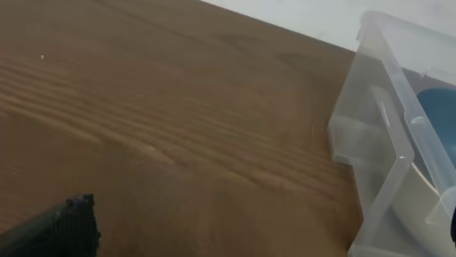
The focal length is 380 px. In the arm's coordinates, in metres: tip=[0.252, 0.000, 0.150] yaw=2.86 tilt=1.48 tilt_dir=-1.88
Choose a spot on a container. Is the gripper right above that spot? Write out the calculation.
Container: at (411, 60)
Going straight down, the gripper lands: below the image
Error right in the image ≈ 0.185 m
Error up in the image ≈ 0.292 m
Image right, in the arm's axes = (cos(yaw), sin(yaw)) = (cos(2.86), sin(2.86)) = (-0.961, 0.278)
Image up, in the arm's axes = (-sin(yaw), cos(yaw)) = (-0.278, -0.961)
Move = error right × image right + error up × image up = 0.185 × (-0.961, 0.278) + 0.292 × (-0.278, -0.961) = (-0.259, -0.229) m
Target = tip + move = (0.252, 0.000) + (-0.259, -0.229) = (-0.007, -0.229) m
Distance to move = √((-0.259)² + (-0.229)²) = 0.346 m
Lined up (within 0.02 m)? 0.346 ≥ 0.02, so no
